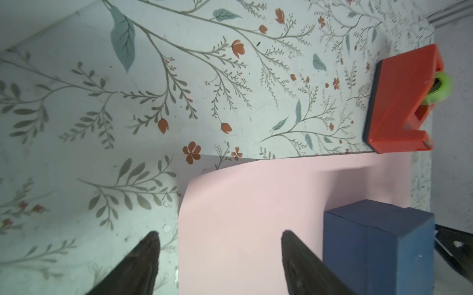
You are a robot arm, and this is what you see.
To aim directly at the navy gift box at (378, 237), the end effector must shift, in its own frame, down.
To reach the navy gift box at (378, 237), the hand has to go right.
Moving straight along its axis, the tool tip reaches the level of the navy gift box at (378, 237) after 49 mm.
